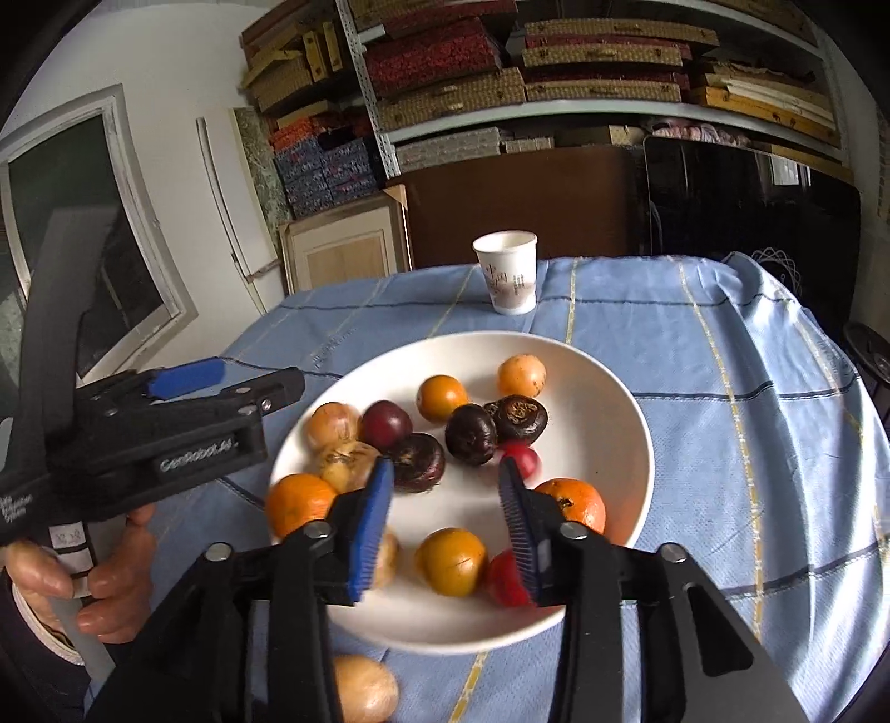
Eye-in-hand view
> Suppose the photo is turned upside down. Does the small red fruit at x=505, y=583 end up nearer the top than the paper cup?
yes
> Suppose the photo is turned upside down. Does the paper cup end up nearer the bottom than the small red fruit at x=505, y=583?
yes
